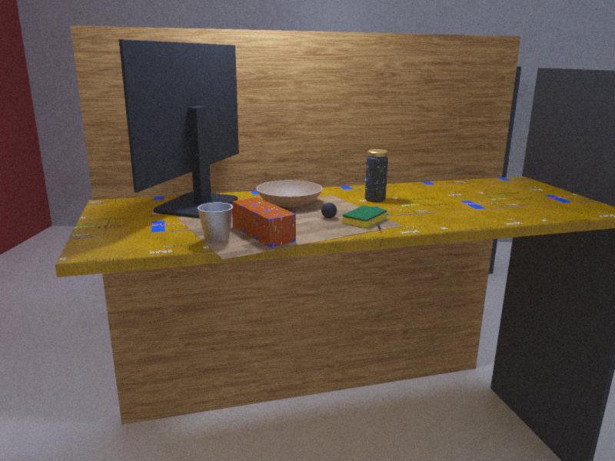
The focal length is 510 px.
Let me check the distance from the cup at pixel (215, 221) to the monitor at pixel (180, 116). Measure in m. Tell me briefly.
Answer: My estimate is 0.35 m.
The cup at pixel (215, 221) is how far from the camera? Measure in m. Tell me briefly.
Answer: Maybe 1.16 m.
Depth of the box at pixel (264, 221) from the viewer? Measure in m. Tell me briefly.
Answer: About 1.16 m from the camera.
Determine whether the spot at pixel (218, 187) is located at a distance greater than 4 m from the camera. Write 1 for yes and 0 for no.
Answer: 0
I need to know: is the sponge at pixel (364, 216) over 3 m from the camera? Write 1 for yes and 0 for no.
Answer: 0
